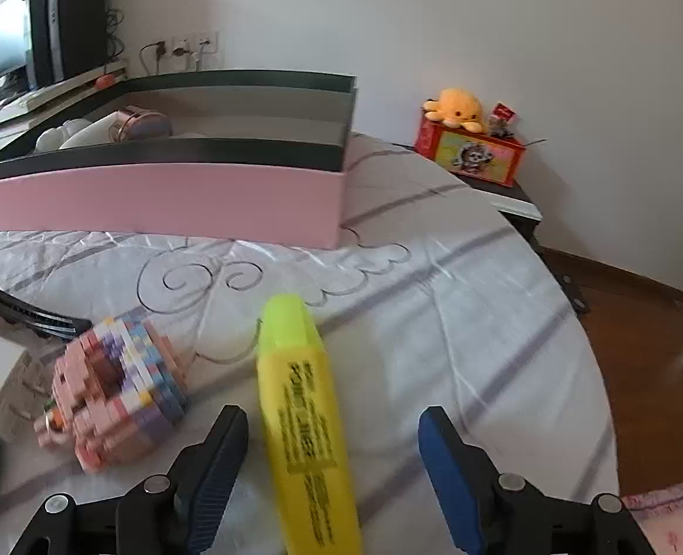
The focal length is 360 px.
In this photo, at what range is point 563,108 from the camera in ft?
3.60

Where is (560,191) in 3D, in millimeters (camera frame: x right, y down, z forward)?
(943, -399, 1331)

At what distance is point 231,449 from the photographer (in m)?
0.09

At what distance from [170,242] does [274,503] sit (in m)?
0.15

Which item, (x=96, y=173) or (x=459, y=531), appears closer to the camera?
(x=459, y=531)

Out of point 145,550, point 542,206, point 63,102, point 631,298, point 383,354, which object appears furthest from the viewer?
point 631,298

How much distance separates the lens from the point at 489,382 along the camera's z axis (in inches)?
5.48

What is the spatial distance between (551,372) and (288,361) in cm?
12.2

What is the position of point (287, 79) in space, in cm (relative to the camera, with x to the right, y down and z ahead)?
(-5.5, -21.5, 34.5)

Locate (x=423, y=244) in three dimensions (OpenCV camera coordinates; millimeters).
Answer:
(48, -20, 210)

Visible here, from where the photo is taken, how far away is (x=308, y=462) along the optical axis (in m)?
0.10

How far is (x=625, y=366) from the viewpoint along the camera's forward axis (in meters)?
1.14

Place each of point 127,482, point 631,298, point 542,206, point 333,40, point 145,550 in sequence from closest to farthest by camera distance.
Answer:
point 145,550 → point 127,482 → point 333,40 → point 542,206 → point 631,298

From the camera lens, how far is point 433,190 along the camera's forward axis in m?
0.27

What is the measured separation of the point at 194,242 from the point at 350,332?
10.5 centimetres

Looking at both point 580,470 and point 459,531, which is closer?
point 459,531

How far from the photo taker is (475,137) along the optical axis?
40.49 inches

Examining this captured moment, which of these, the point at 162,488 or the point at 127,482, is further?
the point at 127,482

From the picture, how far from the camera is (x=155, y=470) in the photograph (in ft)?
0.32

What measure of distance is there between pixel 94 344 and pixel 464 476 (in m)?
0.13

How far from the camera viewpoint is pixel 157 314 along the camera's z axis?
150mm

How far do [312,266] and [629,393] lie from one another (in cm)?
149.7

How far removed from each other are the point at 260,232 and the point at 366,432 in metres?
0.12
